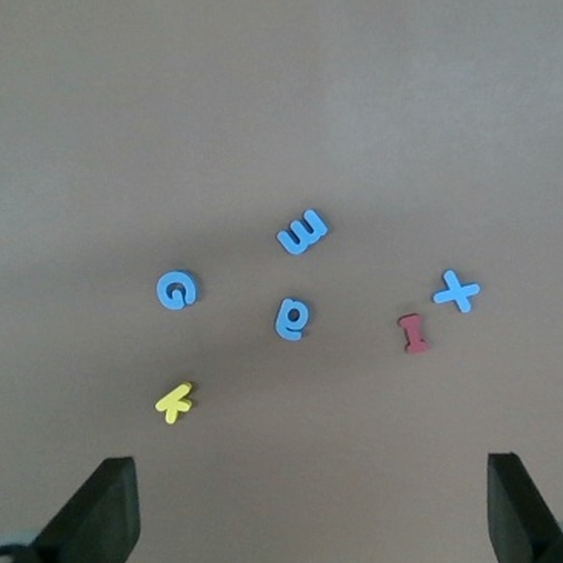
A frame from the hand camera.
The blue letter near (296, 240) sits 33.4 cm from the gripper's fingertips.
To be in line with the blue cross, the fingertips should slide 10.0 cm to the right.
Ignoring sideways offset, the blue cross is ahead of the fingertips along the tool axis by 32.3 cm.
